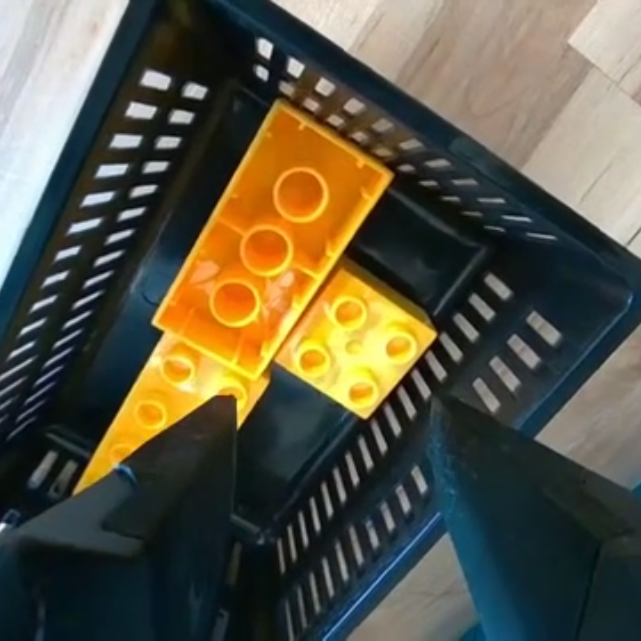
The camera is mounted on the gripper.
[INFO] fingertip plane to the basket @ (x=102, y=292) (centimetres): 6
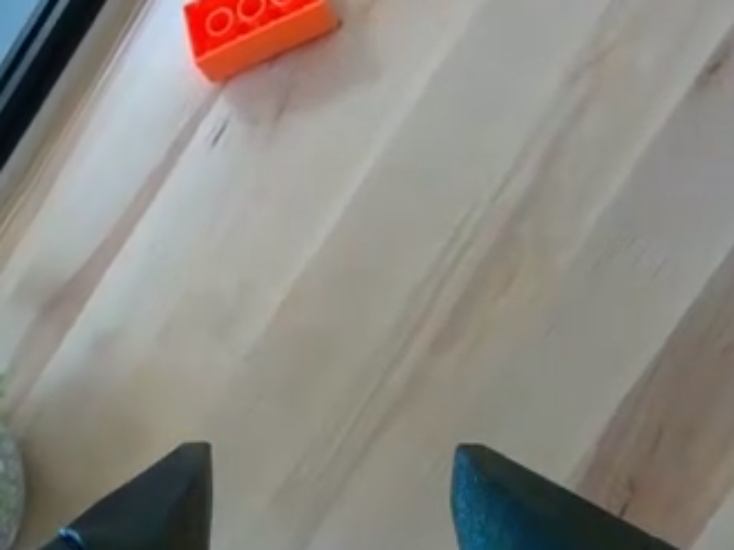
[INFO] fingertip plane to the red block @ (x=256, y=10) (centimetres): 27
